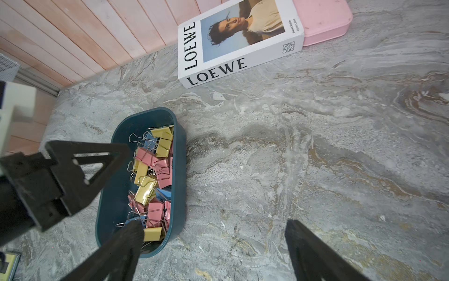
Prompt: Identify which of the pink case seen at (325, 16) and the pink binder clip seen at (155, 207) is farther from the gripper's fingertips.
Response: The pink case

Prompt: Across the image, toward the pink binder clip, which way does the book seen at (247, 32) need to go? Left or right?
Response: Left

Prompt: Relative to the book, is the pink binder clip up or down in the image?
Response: Down

